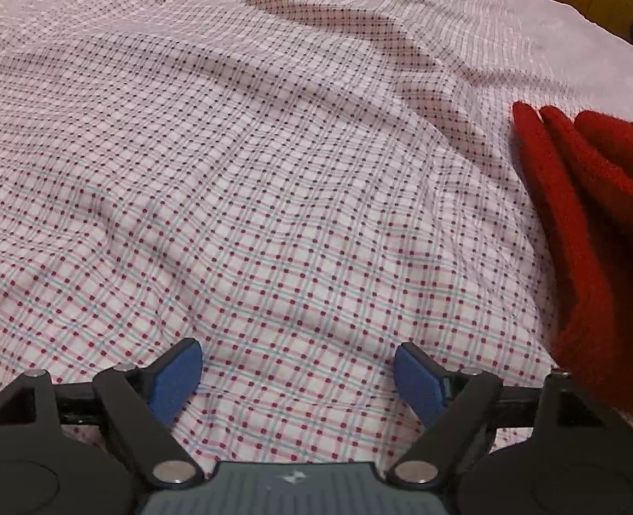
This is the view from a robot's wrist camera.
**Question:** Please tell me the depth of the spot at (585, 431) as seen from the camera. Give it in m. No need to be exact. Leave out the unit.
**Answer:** 0.06

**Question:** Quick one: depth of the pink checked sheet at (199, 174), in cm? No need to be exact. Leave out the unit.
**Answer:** 19

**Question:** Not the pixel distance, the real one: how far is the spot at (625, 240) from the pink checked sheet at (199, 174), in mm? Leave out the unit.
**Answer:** 220

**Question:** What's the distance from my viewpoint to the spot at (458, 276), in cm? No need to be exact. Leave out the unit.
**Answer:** 18

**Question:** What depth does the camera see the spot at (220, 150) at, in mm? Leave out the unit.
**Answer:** 209

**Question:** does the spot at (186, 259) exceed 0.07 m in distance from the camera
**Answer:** yes

